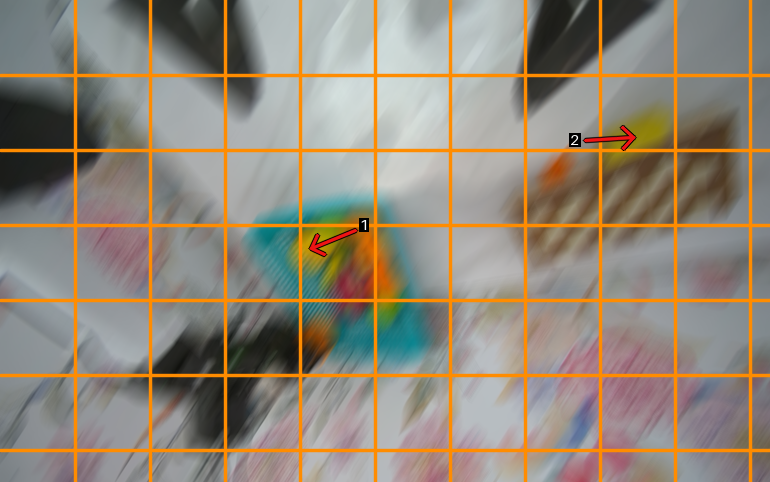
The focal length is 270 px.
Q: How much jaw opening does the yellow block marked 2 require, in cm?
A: Somewhere near 3.9cm.
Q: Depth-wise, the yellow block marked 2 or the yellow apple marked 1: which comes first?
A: That would be the yellow block.
